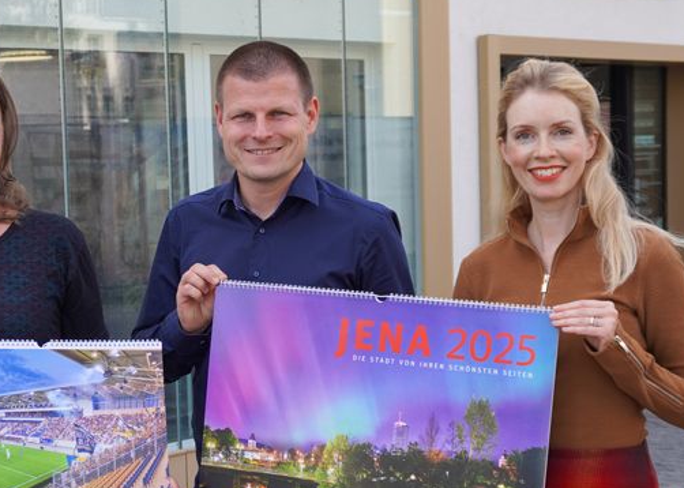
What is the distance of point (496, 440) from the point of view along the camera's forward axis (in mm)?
2708

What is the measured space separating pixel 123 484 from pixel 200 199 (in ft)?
2.72

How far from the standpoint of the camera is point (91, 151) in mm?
7111

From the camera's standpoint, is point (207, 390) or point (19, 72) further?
point (19, 72)

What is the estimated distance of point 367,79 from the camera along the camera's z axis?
877 cm

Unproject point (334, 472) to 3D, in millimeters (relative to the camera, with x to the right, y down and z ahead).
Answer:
(-18, 522, 2803)

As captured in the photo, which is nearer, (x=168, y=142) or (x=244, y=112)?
(x=244, y=112)

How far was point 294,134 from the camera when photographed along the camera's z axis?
301cm

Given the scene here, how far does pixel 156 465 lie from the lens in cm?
283

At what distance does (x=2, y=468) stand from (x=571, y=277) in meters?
1.38

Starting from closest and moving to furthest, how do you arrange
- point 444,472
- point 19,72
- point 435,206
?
point 444,472
point 19,72
point 435,206

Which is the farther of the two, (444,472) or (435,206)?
(435,206)

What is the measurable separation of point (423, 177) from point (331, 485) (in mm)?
6415

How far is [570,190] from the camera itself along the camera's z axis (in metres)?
2.89

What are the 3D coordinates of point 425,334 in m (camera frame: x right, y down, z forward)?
(0.19, 0.20, 2.75)

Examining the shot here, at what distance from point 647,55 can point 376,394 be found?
28.7 ft

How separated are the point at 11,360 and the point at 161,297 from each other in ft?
1.94

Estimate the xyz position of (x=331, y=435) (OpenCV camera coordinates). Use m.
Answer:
(-0.02, 0.44, 2.80)

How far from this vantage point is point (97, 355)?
2.78 meters

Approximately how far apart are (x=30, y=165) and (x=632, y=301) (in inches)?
183

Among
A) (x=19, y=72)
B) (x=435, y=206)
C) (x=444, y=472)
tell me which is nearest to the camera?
(x=444, y=472)

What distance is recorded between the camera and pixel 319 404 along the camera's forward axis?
111 inches

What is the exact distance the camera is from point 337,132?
8.62 metres
